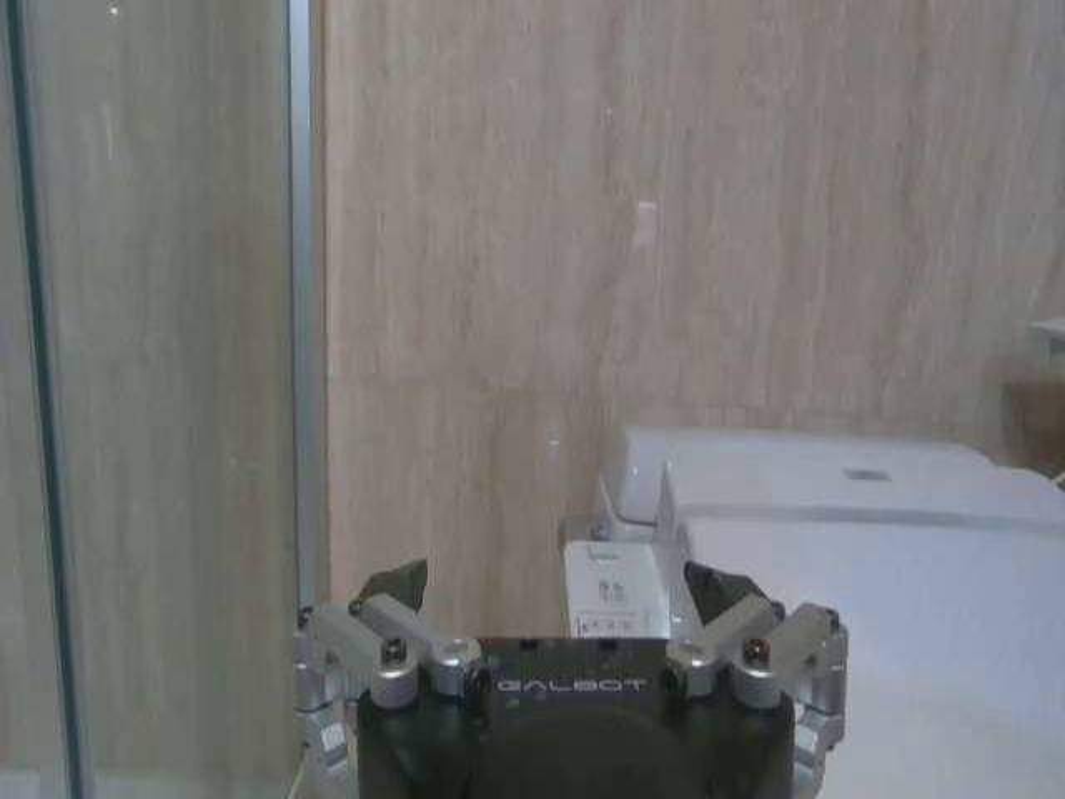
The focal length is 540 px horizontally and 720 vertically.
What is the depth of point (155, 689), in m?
0.715
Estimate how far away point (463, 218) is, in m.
0.687
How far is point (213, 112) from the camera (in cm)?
65.8
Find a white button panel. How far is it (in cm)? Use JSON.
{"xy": [619, 596], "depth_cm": 47.7}
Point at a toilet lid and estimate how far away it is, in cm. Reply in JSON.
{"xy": [899, 568], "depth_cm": 39.9}
